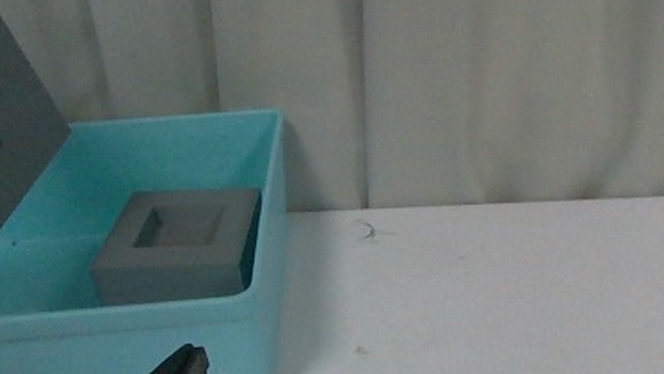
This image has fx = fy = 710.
hey, quick one: which side does the blue box at [2, 333] need to scoot toward to be centred horizontally in the picture?
A) right B) left
A)
As seen in the frame, should the gray square-recess cube at [180, 244] be carried up or down to reach the blue box at [2, 333]?
A) down B) up
A)
Direction check: does moving the blue box at [2, 333] to the gray square-recess cube at [180, 244] mean going left or right in the image?
A) right B) left
A)
